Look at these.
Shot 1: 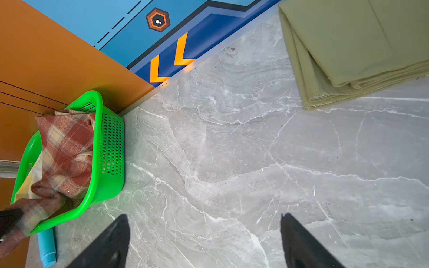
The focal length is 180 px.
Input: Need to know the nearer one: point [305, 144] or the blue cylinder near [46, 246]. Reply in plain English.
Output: Measured from the camera, the closer of point [305, 144] and the blue cylinder near [46, 246] is point [305, 144].
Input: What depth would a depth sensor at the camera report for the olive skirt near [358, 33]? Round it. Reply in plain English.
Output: The estimated depth of the olive skirt near [358, 33] from the camera is 10 inches.
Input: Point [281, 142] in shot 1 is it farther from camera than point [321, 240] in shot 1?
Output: yes
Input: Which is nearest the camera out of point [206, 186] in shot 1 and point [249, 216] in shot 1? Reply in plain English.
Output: Between point [206, 186] in shot 1 and point [249, 216] in shot 1, the one more in the foreground is point [249, 216] in shot 1.
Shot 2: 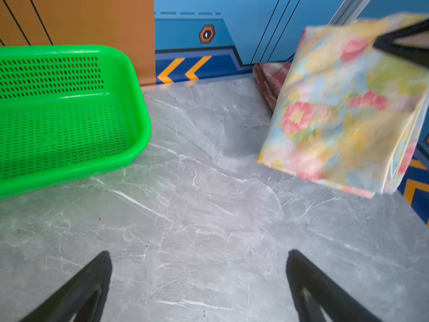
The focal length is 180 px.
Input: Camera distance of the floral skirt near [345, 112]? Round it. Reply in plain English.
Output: Along the camera's viewing axis, the floral skirt near [345, 112] is 10 inches out.
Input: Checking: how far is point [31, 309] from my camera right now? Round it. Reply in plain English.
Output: Judging by eye, point [31, 309] is 9 inches from the camera.
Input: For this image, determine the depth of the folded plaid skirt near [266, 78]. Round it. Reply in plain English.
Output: Relative to the camera, the folded plaid skirt near [266, 78] sits at a depth of 21 inches.
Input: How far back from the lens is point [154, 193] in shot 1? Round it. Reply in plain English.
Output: The range from the camera to point [154, 193] in shot 1 is 15 inches.
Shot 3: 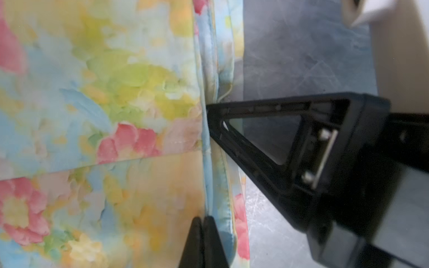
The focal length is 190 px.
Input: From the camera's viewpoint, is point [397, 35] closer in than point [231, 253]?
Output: yes
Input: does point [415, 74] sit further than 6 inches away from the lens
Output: no
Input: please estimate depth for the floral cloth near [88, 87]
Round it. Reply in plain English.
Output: The distance between the camera and the floral cloth near [88, 87] comes out to 4 inches.
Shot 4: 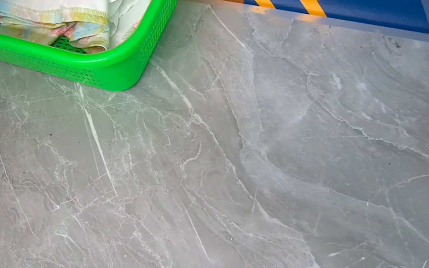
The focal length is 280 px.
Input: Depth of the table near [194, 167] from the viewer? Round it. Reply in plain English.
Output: Seen from the camera, the table near [194, 167] lies at a depth of 13 inches.
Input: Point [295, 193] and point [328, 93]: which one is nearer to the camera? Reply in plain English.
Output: Looking at point [295, 193] and point [328, 93], what sits nearer the lens is point [295, 193].
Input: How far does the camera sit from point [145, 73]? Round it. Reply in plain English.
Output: From the lens, point [145, 73] is about 16 inches away.
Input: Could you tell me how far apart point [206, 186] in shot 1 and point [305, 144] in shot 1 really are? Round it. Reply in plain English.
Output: The distance from point [206, 186] in shot 1 to point [305, 144] in shot 1 is 7 inches.
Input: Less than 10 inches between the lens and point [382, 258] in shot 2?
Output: no
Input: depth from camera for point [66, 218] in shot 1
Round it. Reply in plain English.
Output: Measured from the camera, point [66, 218] in shot 1 is 13 inches away.
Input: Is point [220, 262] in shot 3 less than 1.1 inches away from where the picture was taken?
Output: no
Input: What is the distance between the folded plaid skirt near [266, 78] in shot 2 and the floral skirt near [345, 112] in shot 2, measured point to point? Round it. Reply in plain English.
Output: The real-world distance between the folded plaid skirt near [266, 78] in shot 2 and the floral skirt near [345, 112] in shot 2 is approximately 13 inches.
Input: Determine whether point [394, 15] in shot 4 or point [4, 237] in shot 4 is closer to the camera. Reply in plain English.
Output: Between point [394, 15] in shot 4 and point [4, 237] in shot 4, the lens is nearest to point [4, 237] in shot 4.
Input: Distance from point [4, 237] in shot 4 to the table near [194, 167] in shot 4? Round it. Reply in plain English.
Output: The table near [194, 167] in shot 4 and point [4, 237] in shot 4 are 9 inches apart.
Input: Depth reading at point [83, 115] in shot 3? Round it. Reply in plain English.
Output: From where the picture was taken, point [83, 115] in shot 3 is about 4 inches away.
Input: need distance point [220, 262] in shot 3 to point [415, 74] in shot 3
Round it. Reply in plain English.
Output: In the real scene, point [220, 262] in shot 3 and point [415, 74] in shot 3 are separated by 4 inches, point to point.
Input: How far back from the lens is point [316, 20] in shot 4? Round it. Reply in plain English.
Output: The scene depth at point [316, 20] in shot 4 is 18 inches.
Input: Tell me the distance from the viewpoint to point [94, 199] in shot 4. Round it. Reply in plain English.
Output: The camera sees point [94, 199] in shot 4 at a depth of 12 inches.
